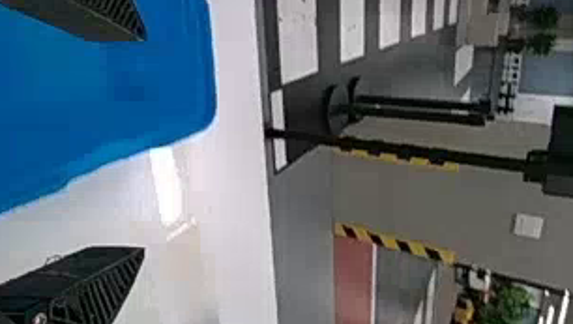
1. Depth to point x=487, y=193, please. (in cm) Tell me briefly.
Point x=487, y=193 has a depth from the camera of 224.3 centimetres.
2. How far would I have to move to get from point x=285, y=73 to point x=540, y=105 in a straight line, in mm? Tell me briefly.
The estimated distance from point x=540, y=105 to point x=285, y=73 is 10387 millimetres.
